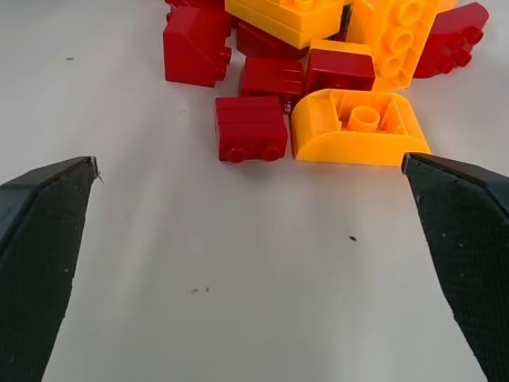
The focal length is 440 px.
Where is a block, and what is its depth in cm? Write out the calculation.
Position in the image: (340, 124)
Edge pixels: (359, 163), (363, 92)
Size in pixels = √((363 - 359)² + (163 - 92)²) = 71 px
Actual size ≈ 3.2 cm
Distance = focal length × actual size / size in pixels = 440 × 3.2 / 71 = 19.8 cm
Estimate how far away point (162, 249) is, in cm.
16.6
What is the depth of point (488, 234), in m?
0.071
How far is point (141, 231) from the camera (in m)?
0.171
